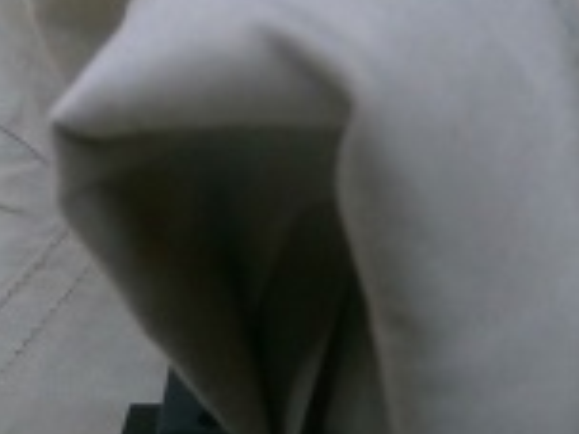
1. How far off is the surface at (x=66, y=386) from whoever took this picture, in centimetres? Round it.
10 centimetres
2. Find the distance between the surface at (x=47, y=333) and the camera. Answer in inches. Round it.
4 inches
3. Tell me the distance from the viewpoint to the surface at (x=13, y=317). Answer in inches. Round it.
4 inches
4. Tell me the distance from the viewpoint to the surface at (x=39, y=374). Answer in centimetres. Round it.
10 centimetres
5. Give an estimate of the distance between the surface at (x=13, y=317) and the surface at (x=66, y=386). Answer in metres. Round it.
0.01 metres
